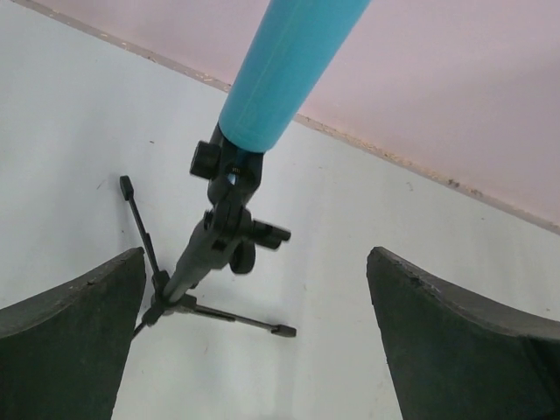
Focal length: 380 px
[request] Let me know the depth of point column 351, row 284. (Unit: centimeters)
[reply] ~41.1 centimeters
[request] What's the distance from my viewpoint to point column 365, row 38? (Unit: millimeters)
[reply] ~400 millimeters
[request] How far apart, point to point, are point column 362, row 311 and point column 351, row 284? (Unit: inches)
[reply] ~1.2 inches
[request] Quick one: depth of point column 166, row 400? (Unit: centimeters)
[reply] ~28.9 centimeters
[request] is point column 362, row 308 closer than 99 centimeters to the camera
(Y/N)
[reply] Y
